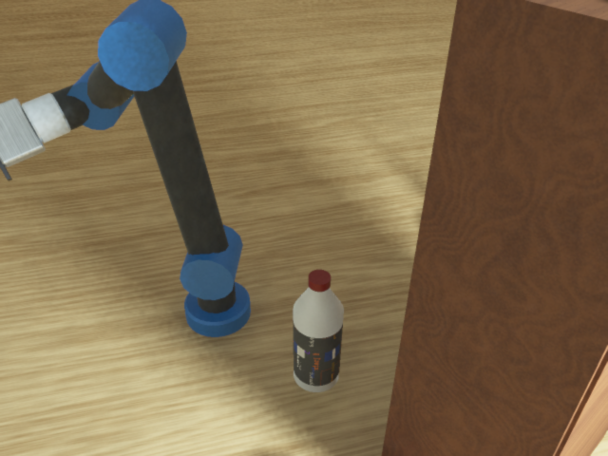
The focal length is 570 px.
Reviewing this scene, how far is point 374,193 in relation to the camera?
4.137 feet

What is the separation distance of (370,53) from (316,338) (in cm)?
138.4

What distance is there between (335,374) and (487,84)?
0.57 metres

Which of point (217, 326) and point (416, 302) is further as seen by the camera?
point (217, 326)

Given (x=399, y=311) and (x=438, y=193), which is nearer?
(x=438, y=193)

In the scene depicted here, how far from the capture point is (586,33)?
31.4 cm

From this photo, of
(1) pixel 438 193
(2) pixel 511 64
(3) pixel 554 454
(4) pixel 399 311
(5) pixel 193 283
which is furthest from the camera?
(4) pixel 399 311

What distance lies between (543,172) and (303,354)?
1.665 feet

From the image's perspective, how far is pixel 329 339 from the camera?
0.78m

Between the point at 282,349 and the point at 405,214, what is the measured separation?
0.44 metres

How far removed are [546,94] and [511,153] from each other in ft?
0.16

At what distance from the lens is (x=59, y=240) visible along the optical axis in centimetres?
112.0

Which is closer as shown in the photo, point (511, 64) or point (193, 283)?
point (511, 64)

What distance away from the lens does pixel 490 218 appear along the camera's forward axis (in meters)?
0.42

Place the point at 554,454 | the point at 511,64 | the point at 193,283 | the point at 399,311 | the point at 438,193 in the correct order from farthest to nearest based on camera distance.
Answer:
the point at 399,311, the point at 193,283, the point at 554,454, the point at 438,193, the point at 511,64

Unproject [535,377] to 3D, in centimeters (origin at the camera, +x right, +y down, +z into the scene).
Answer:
(18.1, 11.7, 44.8)

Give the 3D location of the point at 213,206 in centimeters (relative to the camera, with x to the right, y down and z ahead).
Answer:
(-12.9, -3.1, 81.7)

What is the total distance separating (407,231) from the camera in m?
1.15

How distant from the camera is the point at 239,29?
2.10 metres

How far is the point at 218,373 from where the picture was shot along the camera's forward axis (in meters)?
0.87

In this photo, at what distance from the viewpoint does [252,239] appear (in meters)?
1.13

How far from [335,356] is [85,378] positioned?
378mm

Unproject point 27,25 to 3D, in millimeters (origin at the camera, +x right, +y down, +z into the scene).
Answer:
(-1028, -753, 2125)
